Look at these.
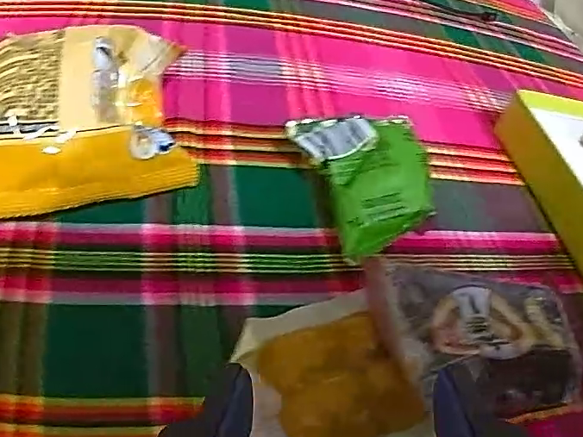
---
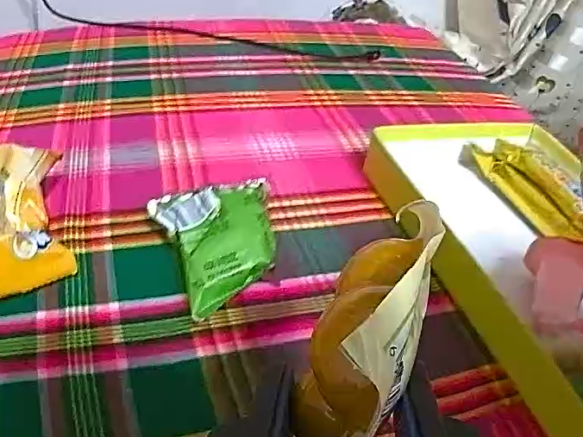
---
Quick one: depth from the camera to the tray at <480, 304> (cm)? 25.7 centimetres
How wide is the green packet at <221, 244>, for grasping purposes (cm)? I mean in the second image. 4.6 centimetres
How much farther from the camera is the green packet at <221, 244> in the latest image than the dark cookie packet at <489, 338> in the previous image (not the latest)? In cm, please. 5.6 centimetres
